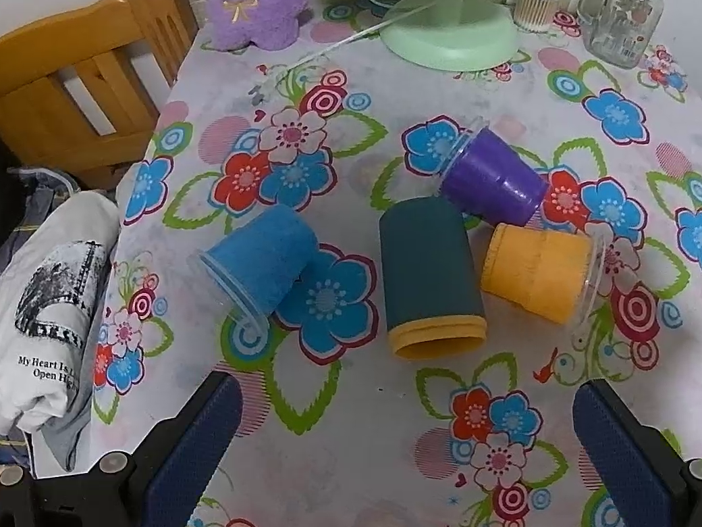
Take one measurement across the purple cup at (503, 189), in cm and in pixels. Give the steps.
True span ≈ 7.9 cm
Opposite edges: (451, 150), (534, 212)
Span in the image = √((534 - 451)² + (212 - 150)²) = 104 px
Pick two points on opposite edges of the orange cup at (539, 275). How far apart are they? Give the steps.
True span ≈ 6.0 cm
Opposite edges: (531, 312), (551, 230)
Span in the image = √((551 - 531)² + (312 - 230)²) = 84 px
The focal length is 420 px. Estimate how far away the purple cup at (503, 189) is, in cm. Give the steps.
Distance = focal length × true span / span in the image = 420 × 7.9 / 104 = 31.9 cm
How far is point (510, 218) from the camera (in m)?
0.31
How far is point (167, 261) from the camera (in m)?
0.33
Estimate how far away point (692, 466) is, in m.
0.06
